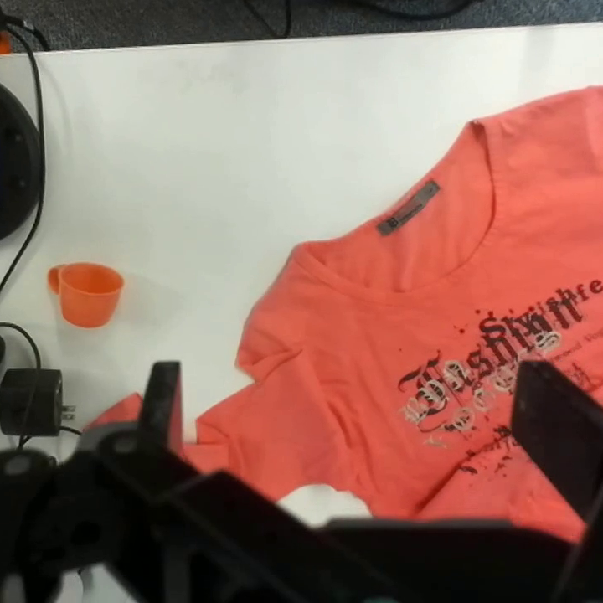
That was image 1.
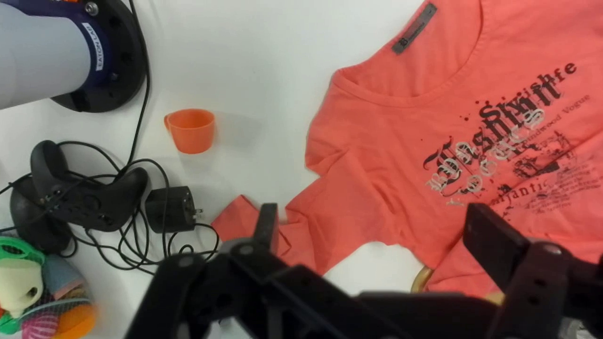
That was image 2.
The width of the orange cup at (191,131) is 54 millimetres.
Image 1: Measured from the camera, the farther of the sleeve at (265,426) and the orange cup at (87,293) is the sleeve.
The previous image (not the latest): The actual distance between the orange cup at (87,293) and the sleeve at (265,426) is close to 225 millimetres.
